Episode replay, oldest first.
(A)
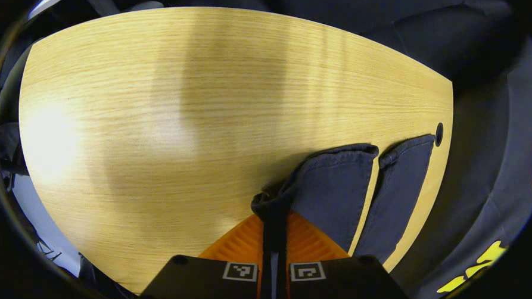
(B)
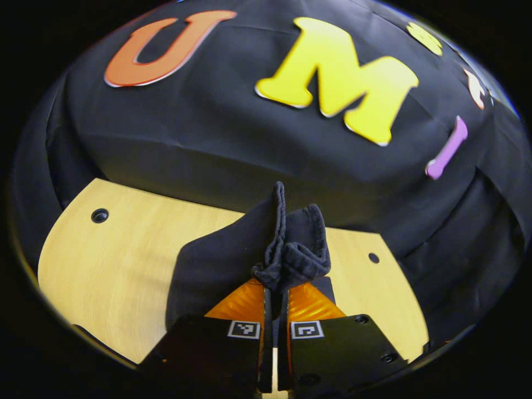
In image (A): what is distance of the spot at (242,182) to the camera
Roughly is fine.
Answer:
Somewhere near 14 cm.
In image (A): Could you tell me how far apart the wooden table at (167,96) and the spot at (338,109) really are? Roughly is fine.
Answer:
Close to 14 cm.
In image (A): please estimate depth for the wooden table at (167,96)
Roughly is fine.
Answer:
About 11 cm.
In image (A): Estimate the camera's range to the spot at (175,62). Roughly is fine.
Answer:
It's 10 cm away.
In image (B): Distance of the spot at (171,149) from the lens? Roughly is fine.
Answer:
It's roughly 41 cm from the lens.
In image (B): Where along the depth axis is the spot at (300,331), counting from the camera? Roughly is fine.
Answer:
Roughly 6 cm from the viewpoint.
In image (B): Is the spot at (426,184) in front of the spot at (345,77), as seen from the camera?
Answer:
No
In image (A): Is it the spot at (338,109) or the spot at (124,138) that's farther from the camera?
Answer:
The spot at (338,109), it's more distant.
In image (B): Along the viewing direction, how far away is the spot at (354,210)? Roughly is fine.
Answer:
Approximately 53 cm.
